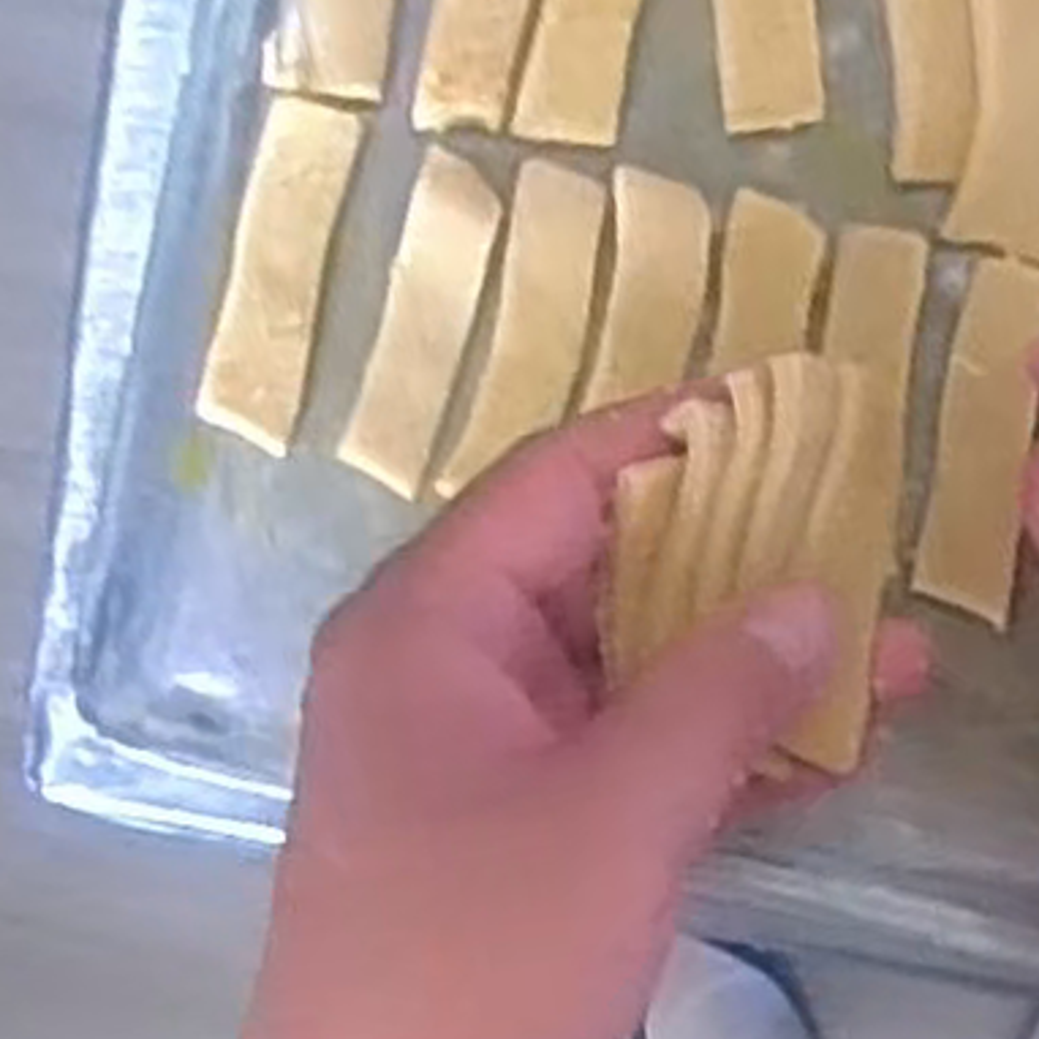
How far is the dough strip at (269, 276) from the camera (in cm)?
35.2
